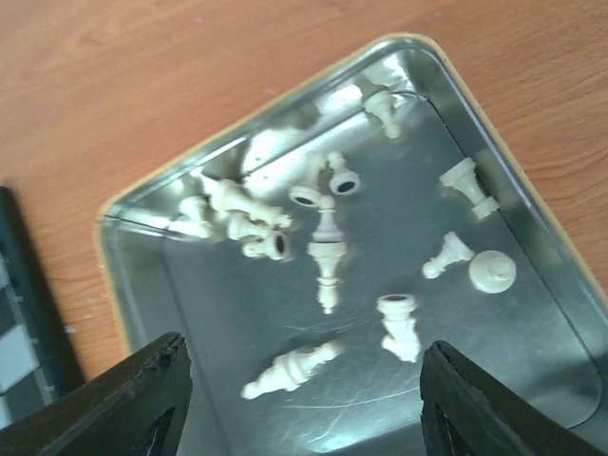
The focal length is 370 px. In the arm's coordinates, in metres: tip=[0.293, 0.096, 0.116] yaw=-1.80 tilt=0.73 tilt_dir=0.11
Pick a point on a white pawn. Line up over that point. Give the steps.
White pawn: at (294, 368)
Where the gripper would land: (367, 326)
Error right in the image ≈ -0.035 m
Error up in the image ≈ -0.020 m
Image right, in the arm's axes = (cos(yaw), sin(yaw)) = (cos(-1.80), sin(-1.80)) = (-0.227, -0.974)
Image up, in the arm's axes = (-sin(yaw), cos(yaw)) = (0.974, -0.227)
Move = error right × image right + error up × image up = -0.035 × (-0.227, -0.974) + (-0.020) × (0.974, -0.227) = (-0.012, 0.039) m
Target = tip + move = (0.293, 0.096) + (-0.012, 0.039) = (0.281, 0.135) m
Length of the move = √((-0.012)² + 0.039²) = 0.041 m
Lined up already (within 0.02 m)? 0.041 ≥ 0.02, so no
